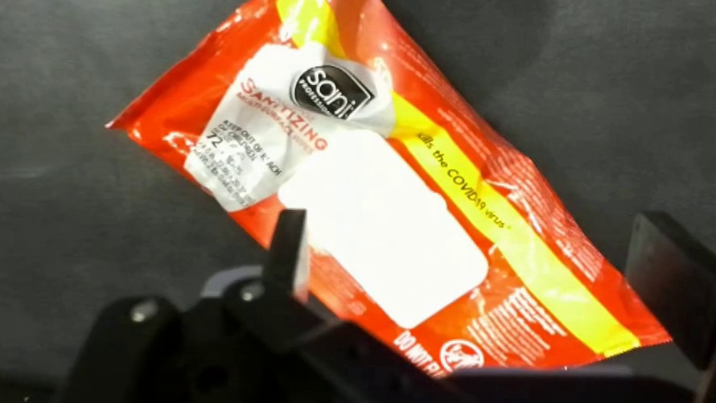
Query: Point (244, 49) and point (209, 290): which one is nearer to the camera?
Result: point (244, 49)
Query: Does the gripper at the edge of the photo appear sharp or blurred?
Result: It appears blurred.
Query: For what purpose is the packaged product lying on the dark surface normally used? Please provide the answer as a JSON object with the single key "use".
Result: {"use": "cleaning and sanitizing surfaces"}
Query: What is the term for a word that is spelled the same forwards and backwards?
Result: A palindrome.
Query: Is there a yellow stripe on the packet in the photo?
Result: Yes, there is.
